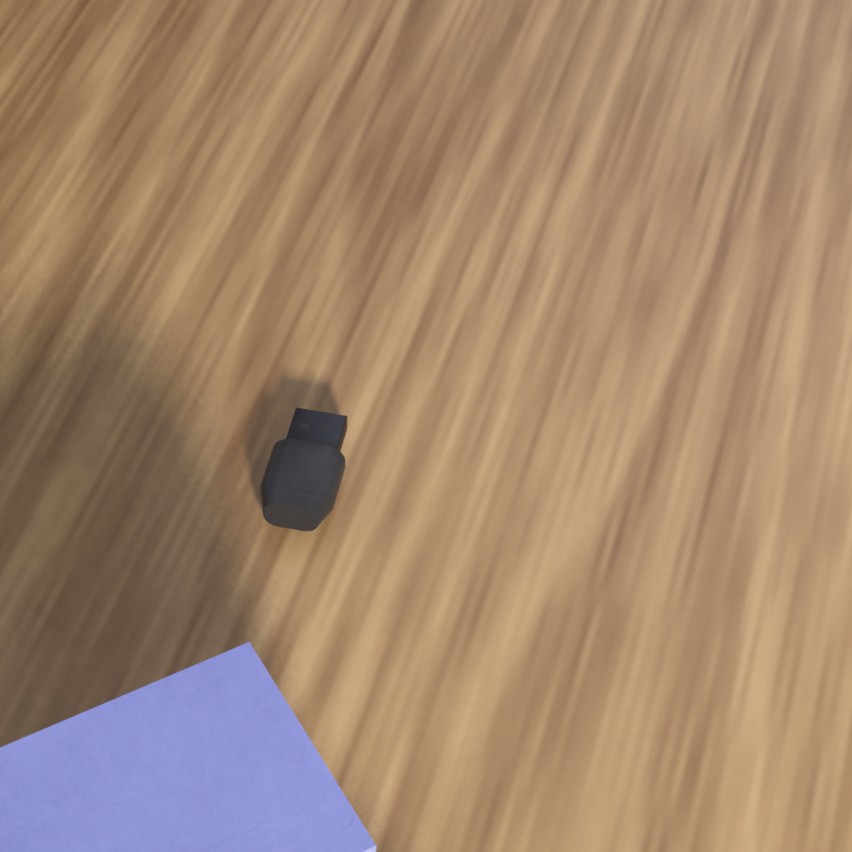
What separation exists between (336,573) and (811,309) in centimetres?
14.2

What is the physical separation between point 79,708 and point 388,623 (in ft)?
0.219

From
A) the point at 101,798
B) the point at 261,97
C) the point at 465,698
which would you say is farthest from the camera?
the point at 261,97

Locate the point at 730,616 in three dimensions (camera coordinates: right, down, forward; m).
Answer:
(0.065, 0.041, 0.439)

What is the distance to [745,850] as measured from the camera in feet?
1.312

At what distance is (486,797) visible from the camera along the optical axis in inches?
15.99

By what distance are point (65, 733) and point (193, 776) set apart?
23mm

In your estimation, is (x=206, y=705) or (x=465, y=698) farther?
(x=465, y=698)

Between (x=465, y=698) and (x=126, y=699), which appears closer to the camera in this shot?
(x=126, y=699)

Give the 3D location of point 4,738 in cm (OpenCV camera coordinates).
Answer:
(-8.5, 6.3, 41.2)

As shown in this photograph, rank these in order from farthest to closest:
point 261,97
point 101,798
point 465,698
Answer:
point 261,97, point 465,698, point 101,798

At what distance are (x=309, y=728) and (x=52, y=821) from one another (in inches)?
3.72

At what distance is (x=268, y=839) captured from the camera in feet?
1.075

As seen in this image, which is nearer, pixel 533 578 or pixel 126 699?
pixel 126 699

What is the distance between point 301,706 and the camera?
0.419 meters

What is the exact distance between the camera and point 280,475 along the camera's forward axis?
0.448 m

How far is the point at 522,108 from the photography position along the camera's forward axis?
553 mm

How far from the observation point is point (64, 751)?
0.338 metres

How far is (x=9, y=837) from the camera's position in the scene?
12.86 inches

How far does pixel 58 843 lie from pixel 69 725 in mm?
23

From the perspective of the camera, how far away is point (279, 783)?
1.099 ft

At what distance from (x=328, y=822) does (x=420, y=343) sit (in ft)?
0.597

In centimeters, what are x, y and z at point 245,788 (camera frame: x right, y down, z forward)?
(-2.9, 5.9, 33.4)
